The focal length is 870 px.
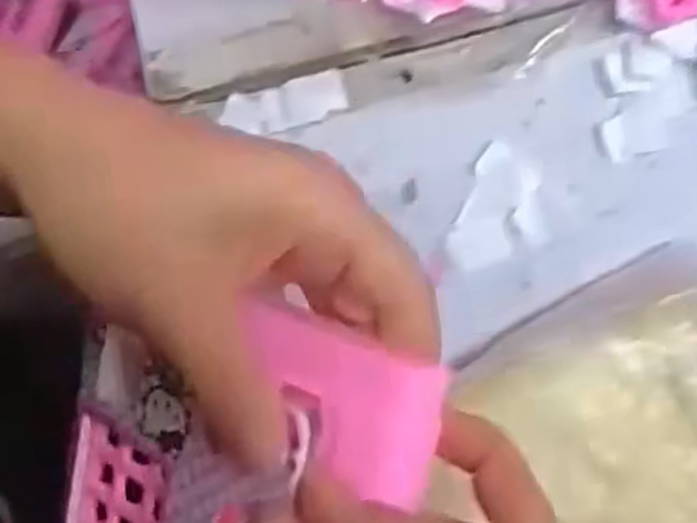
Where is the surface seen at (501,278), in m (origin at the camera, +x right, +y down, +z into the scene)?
(0.069, 0.008, 0.387)

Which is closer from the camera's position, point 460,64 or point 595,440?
point 595,440

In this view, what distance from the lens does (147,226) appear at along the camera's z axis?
247 millimetres

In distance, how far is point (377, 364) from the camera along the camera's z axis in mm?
254

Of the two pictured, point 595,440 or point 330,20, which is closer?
point 595,440

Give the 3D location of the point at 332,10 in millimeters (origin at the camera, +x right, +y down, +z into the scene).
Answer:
(-7, -116, 406)

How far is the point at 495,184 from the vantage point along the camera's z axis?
39.6 cm

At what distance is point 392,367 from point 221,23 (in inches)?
9.17

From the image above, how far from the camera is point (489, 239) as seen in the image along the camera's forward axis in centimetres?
38.7

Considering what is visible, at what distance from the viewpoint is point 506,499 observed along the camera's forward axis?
243mm

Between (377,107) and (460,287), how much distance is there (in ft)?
0.32

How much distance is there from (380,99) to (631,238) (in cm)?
13.6

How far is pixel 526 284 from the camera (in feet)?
1.28

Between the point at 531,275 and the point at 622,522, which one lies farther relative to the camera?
the point at 531,275

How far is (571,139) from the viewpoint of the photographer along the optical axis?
0.40m

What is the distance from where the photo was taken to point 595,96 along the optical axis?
1.304 feet

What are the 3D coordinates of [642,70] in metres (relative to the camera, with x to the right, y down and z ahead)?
(0.138, -0.090, 0.391)

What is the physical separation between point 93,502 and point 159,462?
5.0 centimetres

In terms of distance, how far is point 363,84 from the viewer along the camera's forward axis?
1.370ft

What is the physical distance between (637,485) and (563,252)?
0.11 meters

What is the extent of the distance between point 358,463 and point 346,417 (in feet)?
0.04
